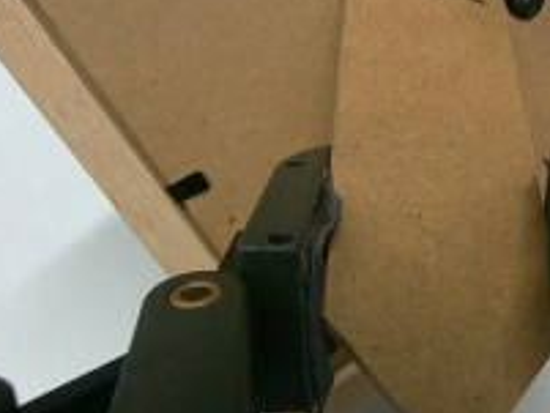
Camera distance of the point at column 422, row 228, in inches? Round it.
Somewhere near 3 in.
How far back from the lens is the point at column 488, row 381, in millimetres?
74 mm or so.
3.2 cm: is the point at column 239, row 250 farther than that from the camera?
Yes.
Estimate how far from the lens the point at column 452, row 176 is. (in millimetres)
It's about 86 mm away.
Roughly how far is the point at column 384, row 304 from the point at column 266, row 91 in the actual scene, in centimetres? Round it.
Estimated: 6 cm.
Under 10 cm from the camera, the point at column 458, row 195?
Yes.
